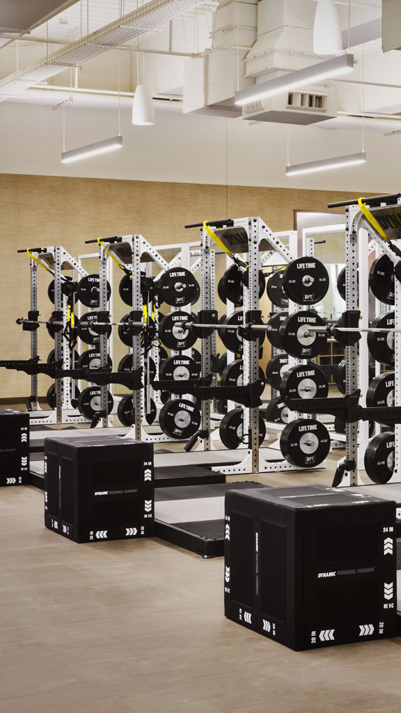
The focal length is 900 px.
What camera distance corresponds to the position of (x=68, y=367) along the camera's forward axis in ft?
38.9

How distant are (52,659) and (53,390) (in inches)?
332

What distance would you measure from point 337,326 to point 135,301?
294 cm

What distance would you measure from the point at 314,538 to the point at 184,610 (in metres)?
0.93

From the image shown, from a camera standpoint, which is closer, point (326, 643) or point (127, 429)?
point (326, 643)

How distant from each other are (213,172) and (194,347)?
4.24 metres

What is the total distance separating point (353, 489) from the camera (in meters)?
6.23

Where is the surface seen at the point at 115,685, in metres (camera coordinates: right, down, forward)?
(-0.32, 1.23, 3.35)

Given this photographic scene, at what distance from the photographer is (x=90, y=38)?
8.89 m

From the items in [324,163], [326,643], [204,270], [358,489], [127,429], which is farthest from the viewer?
[324,163]

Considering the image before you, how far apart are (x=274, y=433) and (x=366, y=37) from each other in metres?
4.71

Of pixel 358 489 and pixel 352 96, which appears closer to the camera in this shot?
pixel 358 489

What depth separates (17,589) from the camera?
458cm

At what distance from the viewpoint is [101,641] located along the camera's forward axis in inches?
150

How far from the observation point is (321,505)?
371 centimetres

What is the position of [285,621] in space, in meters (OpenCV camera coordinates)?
(0.35, 1.09, 3.71)

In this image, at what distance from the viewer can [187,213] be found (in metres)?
14.7

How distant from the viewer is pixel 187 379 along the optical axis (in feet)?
30.6

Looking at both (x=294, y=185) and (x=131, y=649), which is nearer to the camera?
(x=131, y=649)

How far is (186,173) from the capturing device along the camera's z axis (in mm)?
14617

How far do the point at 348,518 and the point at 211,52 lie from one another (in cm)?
795

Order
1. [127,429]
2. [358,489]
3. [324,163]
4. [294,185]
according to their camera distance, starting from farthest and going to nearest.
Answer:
[294,185]
[324,163]
[127,429]
[358,489]

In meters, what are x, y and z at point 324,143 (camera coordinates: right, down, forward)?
(2.13, -3.66, 15.47)
